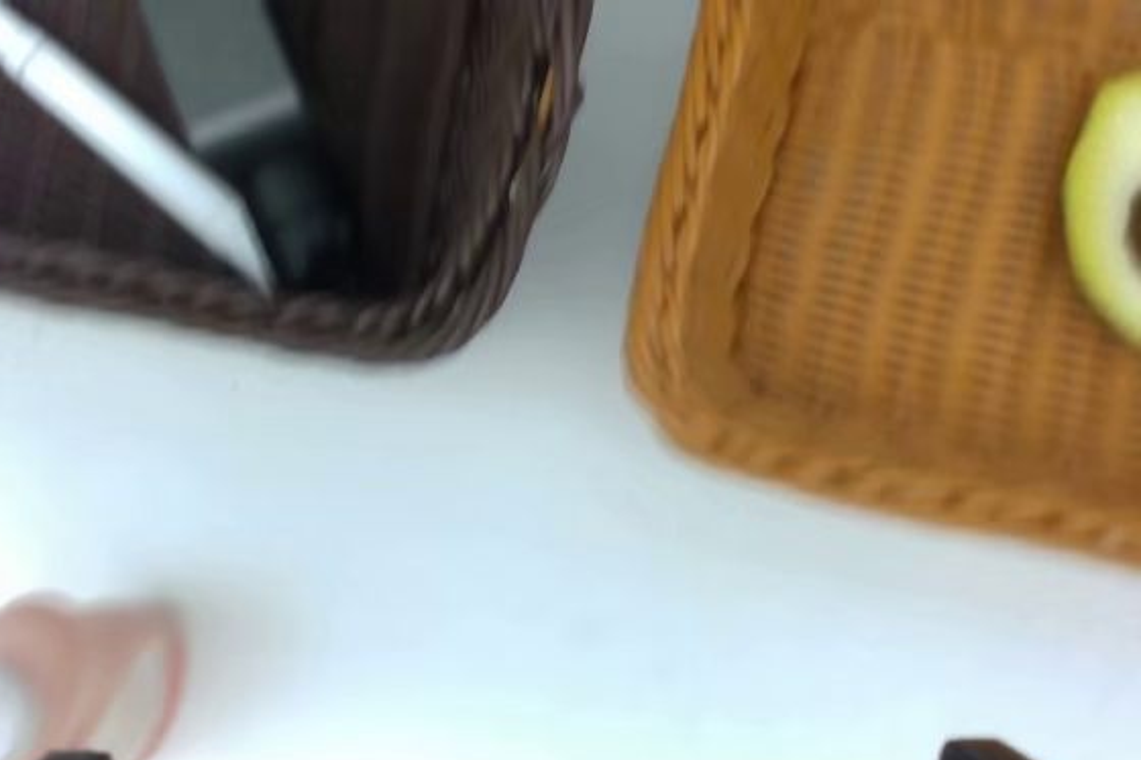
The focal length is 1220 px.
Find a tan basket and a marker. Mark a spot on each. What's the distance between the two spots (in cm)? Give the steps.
Tan basket: pixel (862, 327), depth ≈ 37.6 cm
Marker: pixel (115, 131), depth ≈ 38.3 cm
Gap across the image ≈ 23.8 cm
Depth gap = 38.3 − 37.6 = 0.7 cm
Straight-line distance = √(gap across the image² + depth gap²) = √(23.8² + 0.7²) = 23.8 cm
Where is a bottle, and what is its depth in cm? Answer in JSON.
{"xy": [56, 673], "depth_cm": 29.5}
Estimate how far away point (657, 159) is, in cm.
39.6
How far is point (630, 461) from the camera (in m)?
0.390
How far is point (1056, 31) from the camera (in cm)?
38.0
